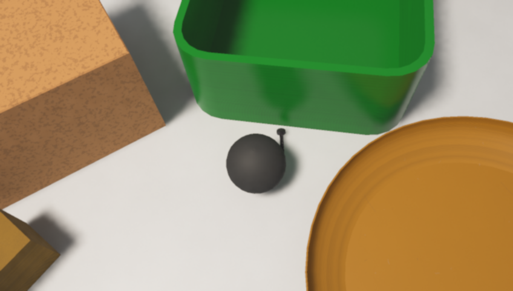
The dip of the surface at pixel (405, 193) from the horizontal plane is 0 degrees.
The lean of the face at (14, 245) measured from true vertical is 90 degrees.
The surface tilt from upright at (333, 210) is 58 degrees.
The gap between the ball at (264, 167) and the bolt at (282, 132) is 0.8 centimetres.
